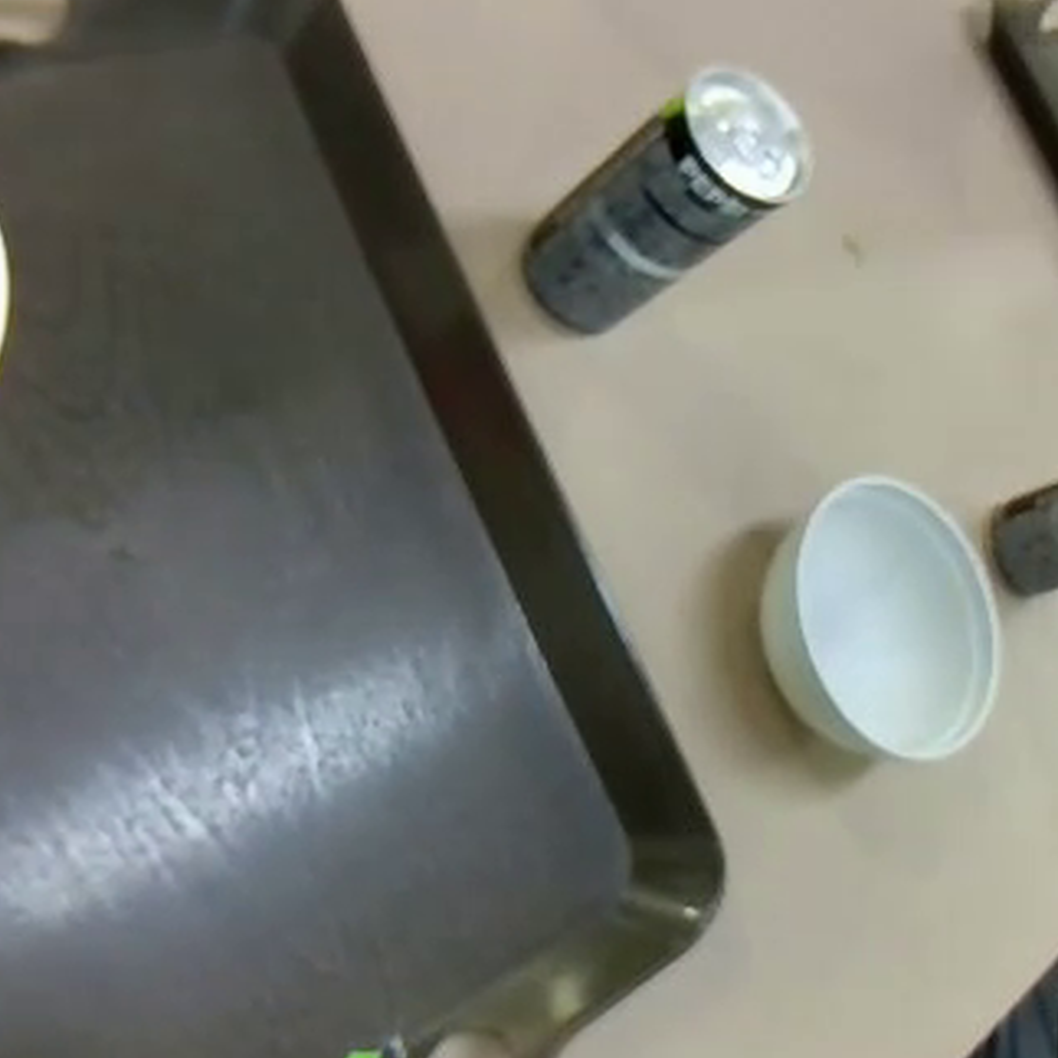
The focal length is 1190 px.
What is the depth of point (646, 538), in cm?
44.8
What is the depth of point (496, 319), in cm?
43.1
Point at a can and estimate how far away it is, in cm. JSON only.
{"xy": [718, 158], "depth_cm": 35.8}
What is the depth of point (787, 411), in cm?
51.4
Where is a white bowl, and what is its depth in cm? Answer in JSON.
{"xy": [876, 617], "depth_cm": 50.4}
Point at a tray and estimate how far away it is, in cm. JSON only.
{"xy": [230, 751], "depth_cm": 32.8}
